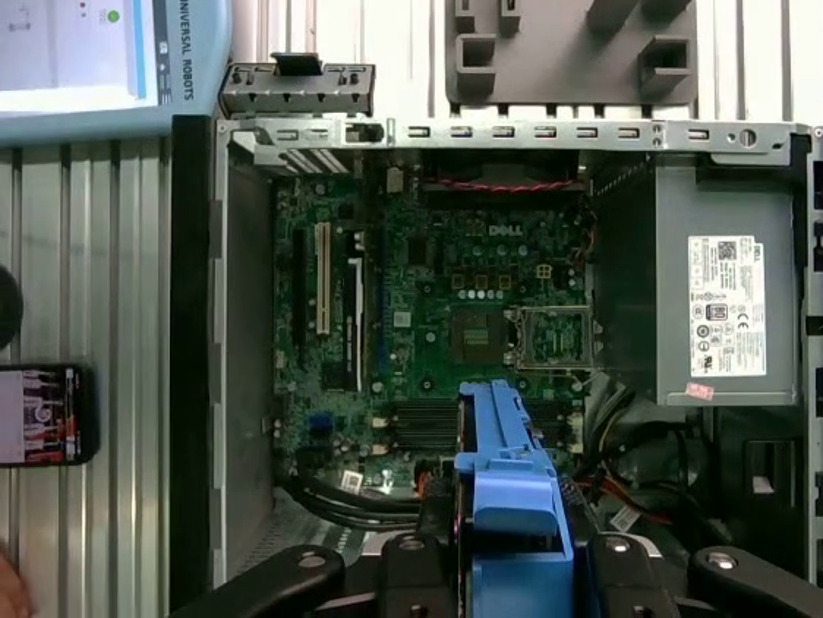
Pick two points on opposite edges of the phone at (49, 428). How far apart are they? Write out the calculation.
True size ≈ 7.9 cm
Endpoints: (49, 363), (49, 464)
Size in the image = 464 - 363 = 101 px
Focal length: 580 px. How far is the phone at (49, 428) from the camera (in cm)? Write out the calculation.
Depth = focal length * true size / size in the image = 580 * 7.9 / 101 = 45.4 cm
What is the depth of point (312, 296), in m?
0.450
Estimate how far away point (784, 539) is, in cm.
34.1
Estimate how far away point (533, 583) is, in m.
0.115
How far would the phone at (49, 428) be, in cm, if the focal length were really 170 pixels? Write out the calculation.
Depth = focal length * true size / size in the image = 170 * 7.9 / 101 = 13.3 cm
